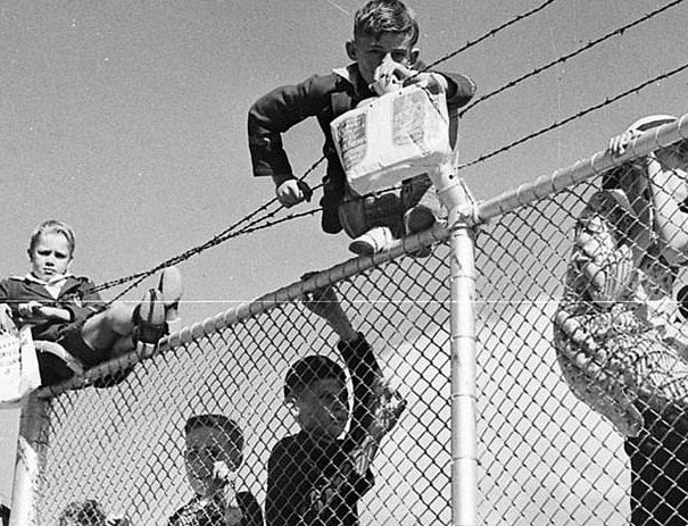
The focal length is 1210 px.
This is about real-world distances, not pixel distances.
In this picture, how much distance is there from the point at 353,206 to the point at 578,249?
1.00 meters

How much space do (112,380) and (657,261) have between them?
6.06ft

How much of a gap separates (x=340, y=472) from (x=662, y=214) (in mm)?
1038

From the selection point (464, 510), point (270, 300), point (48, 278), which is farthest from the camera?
point (48, 278)

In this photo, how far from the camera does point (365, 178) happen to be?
2764 mm

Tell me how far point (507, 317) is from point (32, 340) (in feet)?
6.25

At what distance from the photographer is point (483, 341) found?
2612mm

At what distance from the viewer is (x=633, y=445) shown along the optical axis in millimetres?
2484

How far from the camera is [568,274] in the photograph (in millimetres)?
2580

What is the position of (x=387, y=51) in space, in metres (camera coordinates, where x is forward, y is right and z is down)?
(3.61, 0.13, -0.63)

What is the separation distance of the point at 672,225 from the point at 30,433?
2.25 meters

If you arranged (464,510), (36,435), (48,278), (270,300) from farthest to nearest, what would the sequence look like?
1. (48,278)
2. (36,435)
3. (270,300)
4. (464,510)

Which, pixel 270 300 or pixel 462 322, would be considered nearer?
pixel 462 322

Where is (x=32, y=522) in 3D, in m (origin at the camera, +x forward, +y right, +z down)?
(3.78, -0.95, 0.79)

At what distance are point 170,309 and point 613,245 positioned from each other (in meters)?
1.50

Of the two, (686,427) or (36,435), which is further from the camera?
(36,435)

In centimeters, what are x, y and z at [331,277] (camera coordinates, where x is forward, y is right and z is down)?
(307, -3, 4)

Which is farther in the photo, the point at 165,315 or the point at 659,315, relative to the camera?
the point at 165,315

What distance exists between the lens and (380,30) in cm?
360

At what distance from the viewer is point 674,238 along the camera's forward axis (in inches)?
96.9

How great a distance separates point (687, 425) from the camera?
247 centimetres

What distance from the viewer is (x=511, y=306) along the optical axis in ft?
8.60

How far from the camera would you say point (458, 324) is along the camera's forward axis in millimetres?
2625
